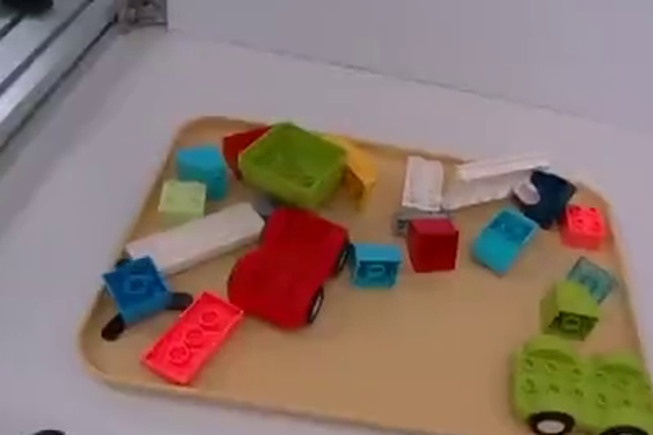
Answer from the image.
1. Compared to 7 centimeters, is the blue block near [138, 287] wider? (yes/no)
no
